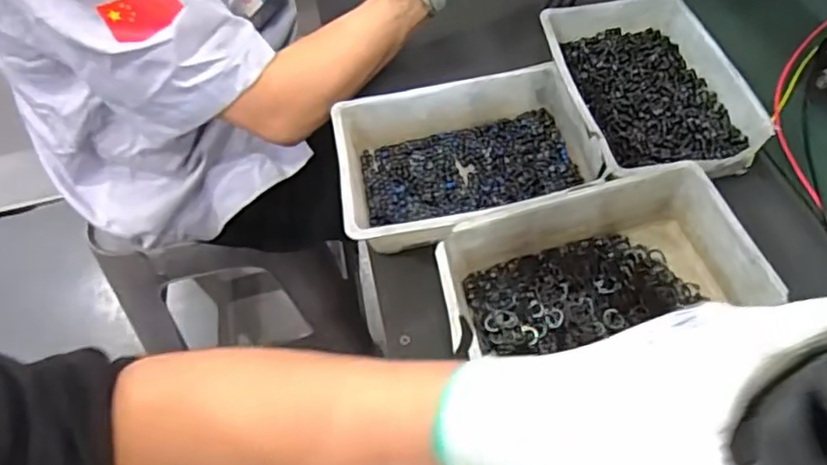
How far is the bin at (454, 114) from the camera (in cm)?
52.2
